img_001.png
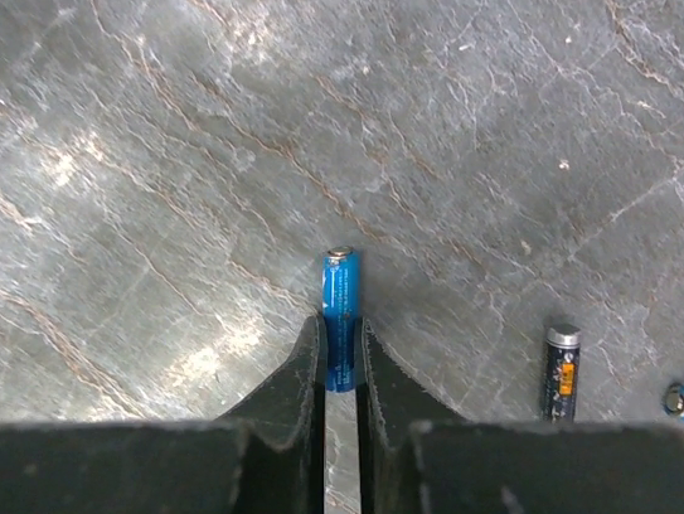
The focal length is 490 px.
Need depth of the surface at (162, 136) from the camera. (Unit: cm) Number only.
13.9

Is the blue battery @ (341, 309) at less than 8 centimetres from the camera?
no

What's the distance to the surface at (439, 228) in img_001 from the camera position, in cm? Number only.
14.7

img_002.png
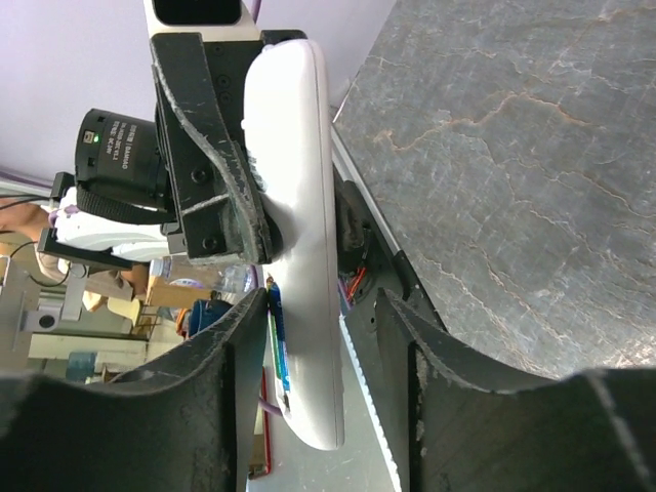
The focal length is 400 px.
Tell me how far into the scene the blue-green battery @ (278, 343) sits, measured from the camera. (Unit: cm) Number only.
13.9

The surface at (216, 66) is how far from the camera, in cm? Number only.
18.3

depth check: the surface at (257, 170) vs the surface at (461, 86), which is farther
surface at (461, 86)

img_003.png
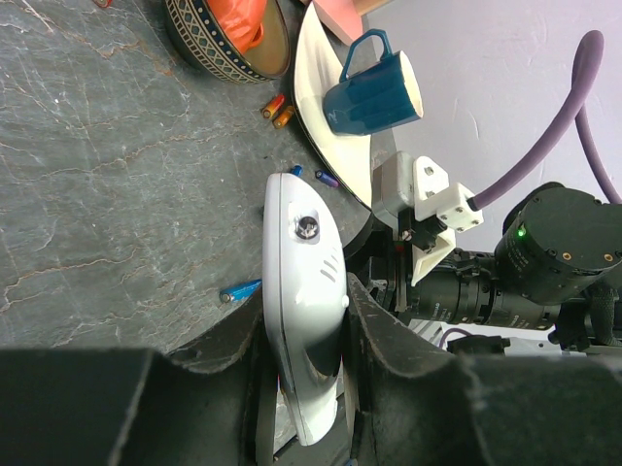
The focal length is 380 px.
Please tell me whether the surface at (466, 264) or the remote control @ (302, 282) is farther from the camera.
surface at (466, 264)

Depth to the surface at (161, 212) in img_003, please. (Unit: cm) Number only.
24.7

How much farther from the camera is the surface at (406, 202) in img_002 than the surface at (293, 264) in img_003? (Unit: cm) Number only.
33.9

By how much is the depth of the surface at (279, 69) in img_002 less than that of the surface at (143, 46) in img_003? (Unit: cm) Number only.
15.6

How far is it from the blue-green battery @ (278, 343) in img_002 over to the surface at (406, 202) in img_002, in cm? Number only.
31.2

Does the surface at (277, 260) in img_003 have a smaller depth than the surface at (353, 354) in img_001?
yes

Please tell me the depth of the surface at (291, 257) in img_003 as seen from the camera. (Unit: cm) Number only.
8.4

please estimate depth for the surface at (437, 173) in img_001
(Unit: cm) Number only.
14.3

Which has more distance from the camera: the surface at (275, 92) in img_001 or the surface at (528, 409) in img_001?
surface at (528, 409) in img_001

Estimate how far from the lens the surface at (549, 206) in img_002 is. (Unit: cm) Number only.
28.2

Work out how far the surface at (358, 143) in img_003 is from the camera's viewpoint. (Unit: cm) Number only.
57.3

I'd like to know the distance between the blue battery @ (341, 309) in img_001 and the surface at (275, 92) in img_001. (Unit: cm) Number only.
6.3

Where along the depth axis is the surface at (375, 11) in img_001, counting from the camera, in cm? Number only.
13.3

